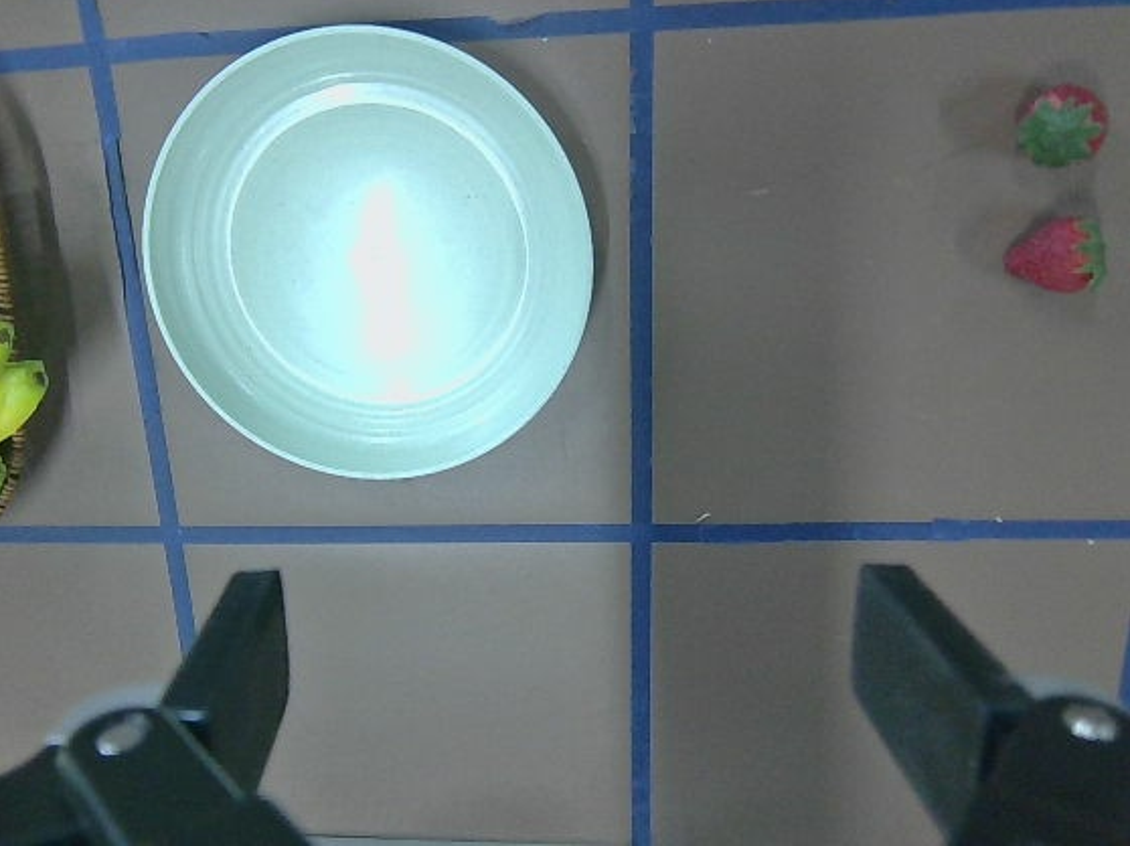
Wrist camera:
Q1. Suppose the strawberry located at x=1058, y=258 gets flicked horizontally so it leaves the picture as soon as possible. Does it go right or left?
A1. right

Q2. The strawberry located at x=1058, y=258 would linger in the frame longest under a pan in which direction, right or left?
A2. right

